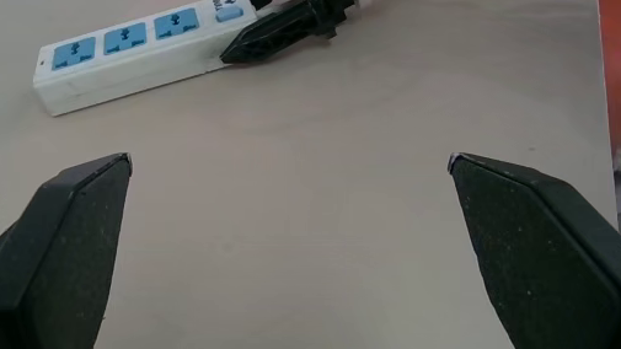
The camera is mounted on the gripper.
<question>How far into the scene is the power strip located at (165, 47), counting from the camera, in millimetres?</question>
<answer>369</answer>
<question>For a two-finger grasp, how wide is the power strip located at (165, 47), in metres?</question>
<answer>0.057</answer>
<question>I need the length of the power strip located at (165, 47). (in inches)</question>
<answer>6.9</answer>
